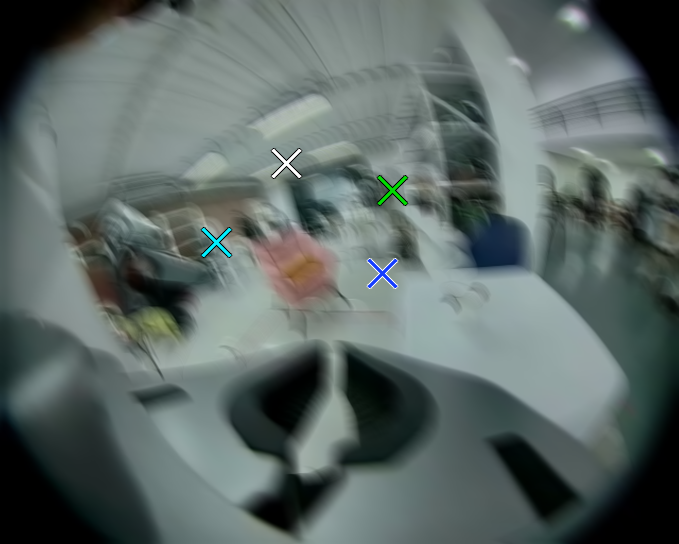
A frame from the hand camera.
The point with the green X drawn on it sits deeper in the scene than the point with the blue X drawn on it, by 2.7 m.
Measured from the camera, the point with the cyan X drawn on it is 3.6 m away.
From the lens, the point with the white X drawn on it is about 4.8 m away.
